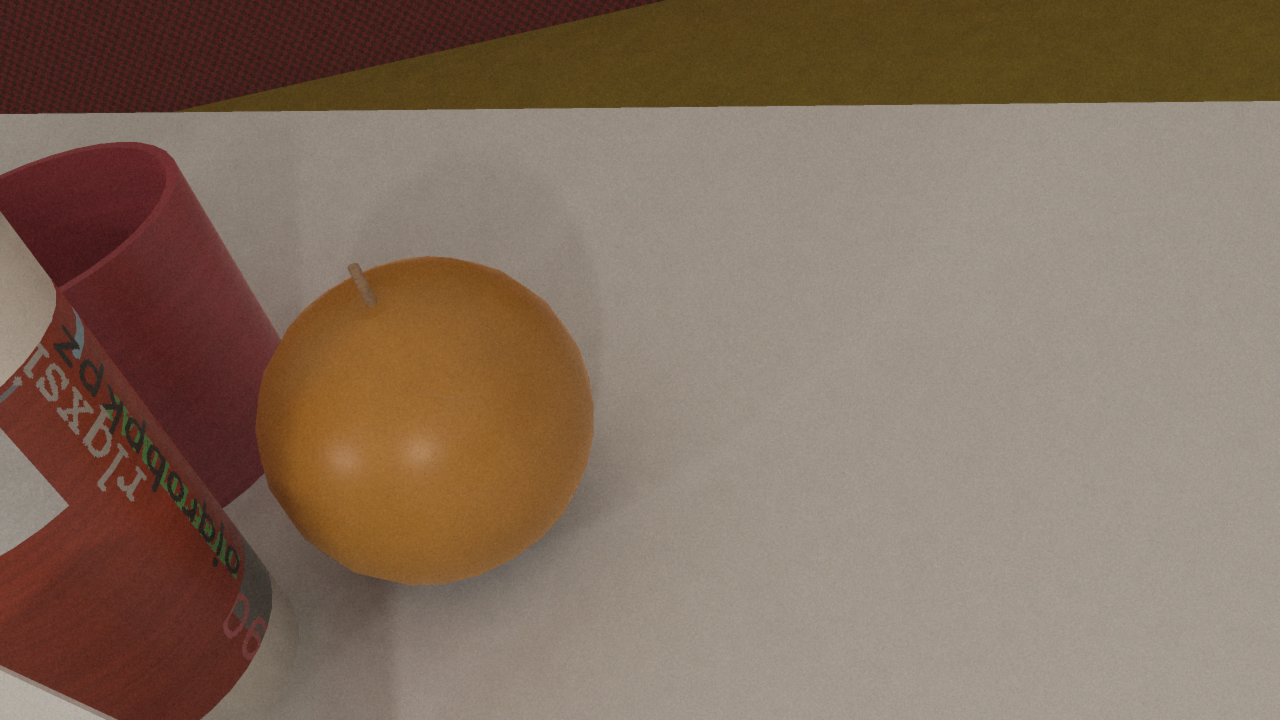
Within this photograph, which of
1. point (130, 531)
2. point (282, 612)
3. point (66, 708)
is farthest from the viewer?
point (282, 612)

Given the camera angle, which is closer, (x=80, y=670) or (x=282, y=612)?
(x=80, y=670)

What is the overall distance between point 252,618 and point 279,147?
28.4 centimetres

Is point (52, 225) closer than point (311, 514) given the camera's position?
No

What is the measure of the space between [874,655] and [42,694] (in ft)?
0.502

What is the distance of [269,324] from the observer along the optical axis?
32.4 cm

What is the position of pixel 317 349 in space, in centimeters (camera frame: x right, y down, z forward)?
(-6.9, -0.2, 22.9)

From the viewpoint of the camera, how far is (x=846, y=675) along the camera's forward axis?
0.223 metres

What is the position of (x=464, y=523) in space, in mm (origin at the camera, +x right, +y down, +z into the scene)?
(-37, 35, 227)

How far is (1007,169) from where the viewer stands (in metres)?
0.339

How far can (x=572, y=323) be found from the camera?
0.331 meters

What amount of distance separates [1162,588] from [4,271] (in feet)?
0.752

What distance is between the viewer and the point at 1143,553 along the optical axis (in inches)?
8.98

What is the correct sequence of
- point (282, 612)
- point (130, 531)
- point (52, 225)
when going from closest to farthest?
point (130, 531) → point (282, 612) → point (52, 225)

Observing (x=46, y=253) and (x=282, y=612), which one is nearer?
(x=282, y=612)

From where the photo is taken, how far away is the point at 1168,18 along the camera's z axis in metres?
2.164

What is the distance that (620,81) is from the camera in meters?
2.505

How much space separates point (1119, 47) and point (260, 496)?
2.208 metres

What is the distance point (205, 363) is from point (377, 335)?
88 mm

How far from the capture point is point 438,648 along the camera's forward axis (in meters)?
0.251

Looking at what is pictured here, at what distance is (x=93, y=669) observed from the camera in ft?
0.695

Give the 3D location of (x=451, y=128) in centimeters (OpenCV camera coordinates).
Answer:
(-7.9, -9.7, 44.7)

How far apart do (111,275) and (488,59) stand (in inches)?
103.46
